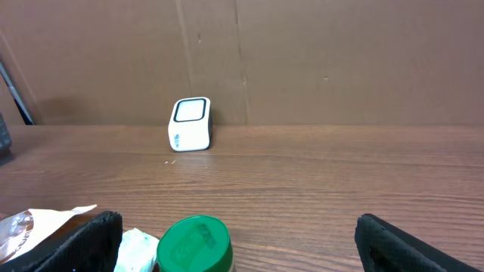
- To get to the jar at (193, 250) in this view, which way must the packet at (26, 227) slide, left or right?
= right
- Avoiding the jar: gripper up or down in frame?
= up
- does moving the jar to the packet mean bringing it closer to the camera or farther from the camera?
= farther
